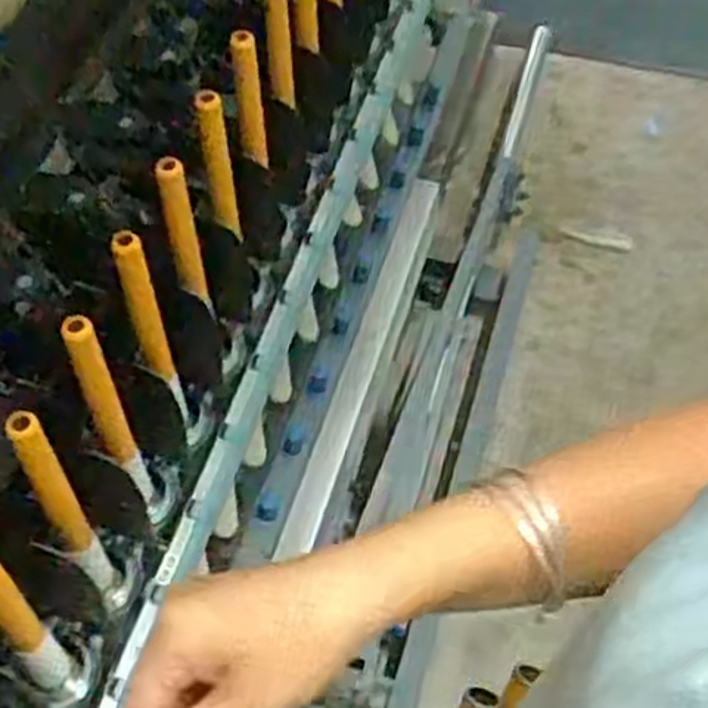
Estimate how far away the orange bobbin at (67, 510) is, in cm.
64.8
